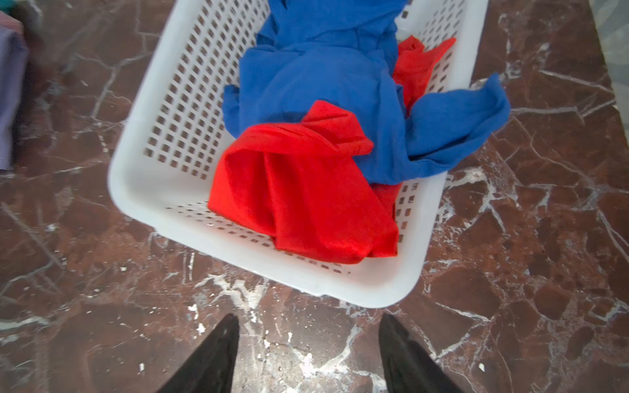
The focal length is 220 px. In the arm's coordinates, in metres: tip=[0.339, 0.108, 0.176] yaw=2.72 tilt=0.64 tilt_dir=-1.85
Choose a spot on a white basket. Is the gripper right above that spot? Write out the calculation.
White basket: pixel (175, 138)
Going straight down, the gripper lands at: (313, 289)
Offset right in the picture: about -0.139 m
Offset up in the picture: about 0.125 m
Picture right, in the arm's axes = (cos(yaw), sin(yaw)) = (cos(2.72), sin(2.72)) = (-0.912, 0.409)
Picture up, in the arm's axes = (-sin(yaw), cos(yaw)) = (-0.409, -0.912)
Move = offset right * picture right + offset up * picture up = -0.139 * (-0.912, 0.409) + 0.125 * (-0.409, -0.912) = (0.076, -0.171) m
Goal = tip + move = (0.339, 0.108) + (0.076, -0.171) = (0.415, -0.063) m
Distance to move = sqrt(0.076^2 + (-0.171)^2) = 0.187 m
Lined up (within 0.02 m)? 0.187 >= 0.02, so no
